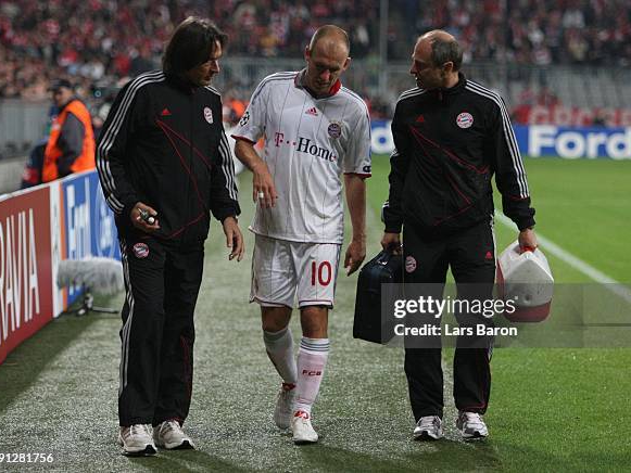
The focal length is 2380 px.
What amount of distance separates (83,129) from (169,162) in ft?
39.6

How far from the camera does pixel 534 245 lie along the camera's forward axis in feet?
36.6

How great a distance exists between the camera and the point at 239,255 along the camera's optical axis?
36.0 ft

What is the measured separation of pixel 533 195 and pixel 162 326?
2983cm

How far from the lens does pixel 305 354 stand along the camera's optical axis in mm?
11047

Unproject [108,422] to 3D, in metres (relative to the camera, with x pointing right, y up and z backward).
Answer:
(-1.01, -0.91, -11.63)

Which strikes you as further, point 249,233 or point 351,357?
point 249,233

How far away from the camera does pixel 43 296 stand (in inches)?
669

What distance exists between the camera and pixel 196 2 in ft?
252

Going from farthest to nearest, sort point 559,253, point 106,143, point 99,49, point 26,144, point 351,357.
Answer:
point 99,49
point 26,144
point 559,253
point 351,357
point 106,143

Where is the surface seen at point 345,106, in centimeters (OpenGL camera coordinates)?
(14, 60, -1098)

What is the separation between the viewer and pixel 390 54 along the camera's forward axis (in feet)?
248

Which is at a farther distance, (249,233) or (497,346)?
(249,233)

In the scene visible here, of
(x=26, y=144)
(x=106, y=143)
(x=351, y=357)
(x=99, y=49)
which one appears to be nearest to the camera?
(x=106, y=143)

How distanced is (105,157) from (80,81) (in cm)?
3562

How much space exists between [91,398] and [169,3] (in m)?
63.7

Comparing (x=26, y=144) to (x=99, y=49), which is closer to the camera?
(x=26, y=144)

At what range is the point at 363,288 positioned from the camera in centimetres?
1116

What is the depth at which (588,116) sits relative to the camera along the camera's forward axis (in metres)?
67.8

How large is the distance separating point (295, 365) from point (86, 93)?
25515mm

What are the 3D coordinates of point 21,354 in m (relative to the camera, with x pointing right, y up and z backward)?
(-1.87, -0.75, -15.11)

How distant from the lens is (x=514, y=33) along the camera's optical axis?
7773cm

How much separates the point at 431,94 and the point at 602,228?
796 inches
